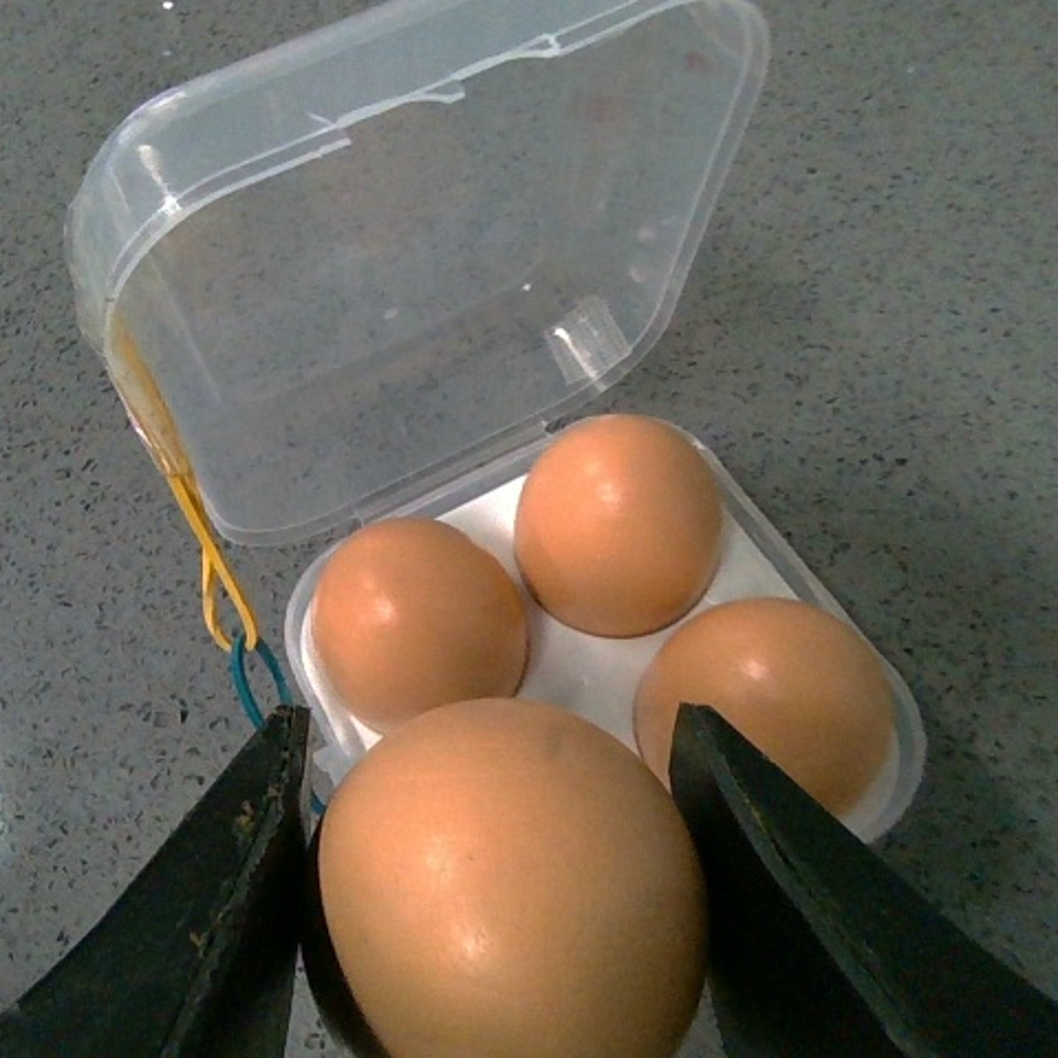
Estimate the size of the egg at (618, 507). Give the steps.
Actual span ≈ 4.4 cm
Endpoints: (618, 415), (618, 635)
Apparent span = 635 − 415 = 220 px
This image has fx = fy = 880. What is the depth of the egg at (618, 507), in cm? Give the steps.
Distance from the camera = focal length × actual span ÷ apparent span = 880 × 4.4 ÷ 220 = 17.6 cm
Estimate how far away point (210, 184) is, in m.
0.100
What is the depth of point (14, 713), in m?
0.222
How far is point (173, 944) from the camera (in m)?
0.064
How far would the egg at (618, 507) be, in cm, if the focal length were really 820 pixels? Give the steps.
Distance from the camera = focal length × actual span ÷ apparent span = 820 × 4.4 ÷ 220 = 16.4 cm
